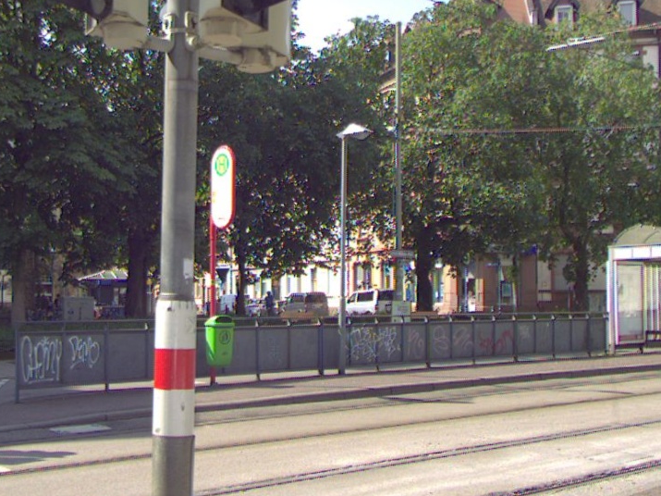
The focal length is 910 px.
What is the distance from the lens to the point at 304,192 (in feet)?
110

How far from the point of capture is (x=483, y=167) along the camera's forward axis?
1382 inches

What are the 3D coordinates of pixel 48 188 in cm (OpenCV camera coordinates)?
(-808, -167, 2521)

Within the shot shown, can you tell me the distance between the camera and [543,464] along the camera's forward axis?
7.84 m

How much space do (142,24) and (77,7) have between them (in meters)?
0.22

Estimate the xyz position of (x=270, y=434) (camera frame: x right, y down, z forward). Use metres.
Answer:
(-0.61, 1.78, 8.99)

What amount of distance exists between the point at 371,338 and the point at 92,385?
590 cm

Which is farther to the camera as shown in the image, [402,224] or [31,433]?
[402,224]

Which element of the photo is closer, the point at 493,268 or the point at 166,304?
the point at 166,304

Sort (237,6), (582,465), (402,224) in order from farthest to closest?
(402,224) → (582,465) → (237,6)

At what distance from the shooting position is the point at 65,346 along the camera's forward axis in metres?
12.0

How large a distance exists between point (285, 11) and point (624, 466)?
5.96 metres

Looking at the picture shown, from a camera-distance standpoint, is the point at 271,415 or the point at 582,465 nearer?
the point at 582,465

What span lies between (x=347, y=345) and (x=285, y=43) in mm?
13216

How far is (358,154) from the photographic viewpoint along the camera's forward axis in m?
29.8

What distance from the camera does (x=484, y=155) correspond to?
36.5 m

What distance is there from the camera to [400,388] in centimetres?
1364

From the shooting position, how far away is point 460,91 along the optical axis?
31.7 metres

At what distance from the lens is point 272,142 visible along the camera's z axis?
2675 cm

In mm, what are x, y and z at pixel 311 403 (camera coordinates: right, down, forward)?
(-273, 1914, 11699)

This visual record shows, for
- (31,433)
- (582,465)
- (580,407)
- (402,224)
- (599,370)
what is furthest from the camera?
(402,224)

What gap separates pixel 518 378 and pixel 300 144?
585 inches

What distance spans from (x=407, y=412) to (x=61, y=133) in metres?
13.0
